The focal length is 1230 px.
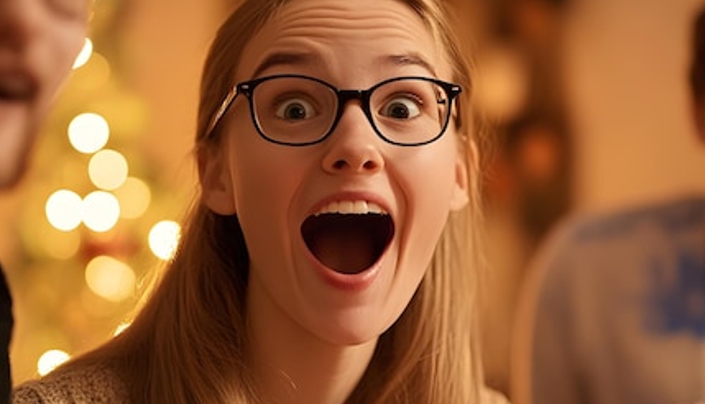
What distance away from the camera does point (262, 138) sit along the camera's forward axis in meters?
0.97

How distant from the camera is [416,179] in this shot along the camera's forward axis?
965mm

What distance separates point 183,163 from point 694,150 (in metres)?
2.57

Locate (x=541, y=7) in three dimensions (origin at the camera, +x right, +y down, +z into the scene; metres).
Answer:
(0.56, -0.57, 3.62)

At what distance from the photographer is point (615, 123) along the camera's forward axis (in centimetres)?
353

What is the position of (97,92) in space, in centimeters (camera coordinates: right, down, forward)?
(-58, -25, 280)

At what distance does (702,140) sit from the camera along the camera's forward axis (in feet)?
5.65

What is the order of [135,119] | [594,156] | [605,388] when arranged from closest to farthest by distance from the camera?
[605,388] < [135,119] < [594,156]

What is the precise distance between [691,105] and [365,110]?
935 mm

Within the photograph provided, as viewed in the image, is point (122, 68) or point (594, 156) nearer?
point (122, 68)

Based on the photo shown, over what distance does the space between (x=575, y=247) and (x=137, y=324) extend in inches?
34.9

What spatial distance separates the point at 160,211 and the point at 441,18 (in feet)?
6.28

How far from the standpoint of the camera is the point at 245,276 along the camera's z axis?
1107 millimetres

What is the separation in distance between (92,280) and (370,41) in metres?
1.95

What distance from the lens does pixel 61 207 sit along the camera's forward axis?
9.09 ft

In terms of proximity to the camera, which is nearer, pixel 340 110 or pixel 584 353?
pixel 340 110

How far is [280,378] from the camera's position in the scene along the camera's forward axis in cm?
103

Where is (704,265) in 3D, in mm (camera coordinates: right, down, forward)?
(494, 89, 1719)

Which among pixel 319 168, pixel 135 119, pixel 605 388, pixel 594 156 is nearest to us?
pixel 319 168

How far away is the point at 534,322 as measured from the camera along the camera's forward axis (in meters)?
1.80

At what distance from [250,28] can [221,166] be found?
4.7 inches

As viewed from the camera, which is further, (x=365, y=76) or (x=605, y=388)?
(x=605, y=388)

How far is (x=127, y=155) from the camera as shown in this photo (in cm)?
285
